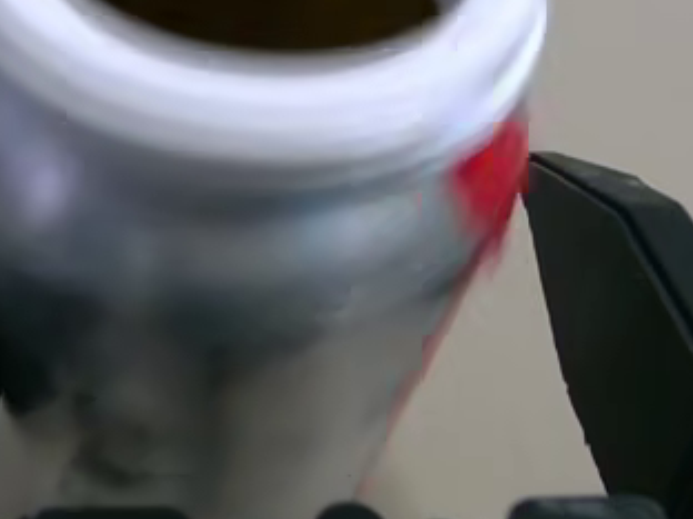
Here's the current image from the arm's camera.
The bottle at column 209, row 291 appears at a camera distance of 0.08 m.
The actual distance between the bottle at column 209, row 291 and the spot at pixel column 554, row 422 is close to 0.11 m.
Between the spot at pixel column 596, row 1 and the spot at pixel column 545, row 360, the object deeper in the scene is the spot at pixel column 596, row 1.
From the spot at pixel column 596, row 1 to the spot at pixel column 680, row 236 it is 0.17 m.
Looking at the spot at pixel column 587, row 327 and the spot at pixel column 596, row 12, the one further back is the spot at pixel column 596, row 12.
